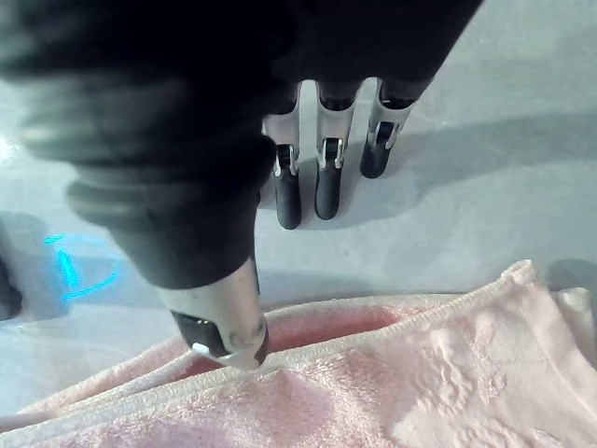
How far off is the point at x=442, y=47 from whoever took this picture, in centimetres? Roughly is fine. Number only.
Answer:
6
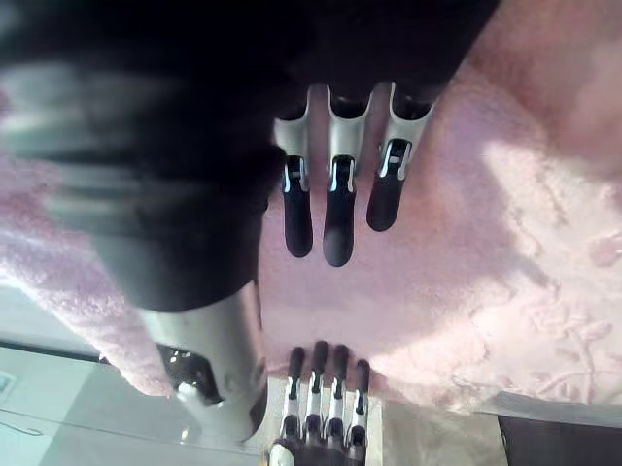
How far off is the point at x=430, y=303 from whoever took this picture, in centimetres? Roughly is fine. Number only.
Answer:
21
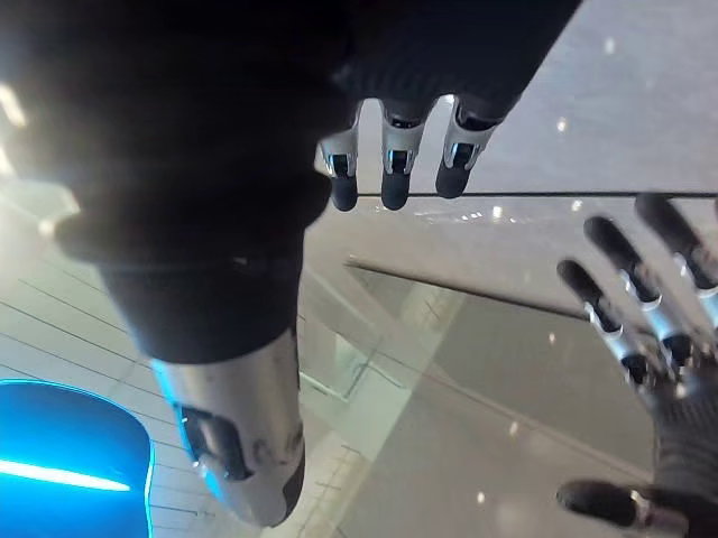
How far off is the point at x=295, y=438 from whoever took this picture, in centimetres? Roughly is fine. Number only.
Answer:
10
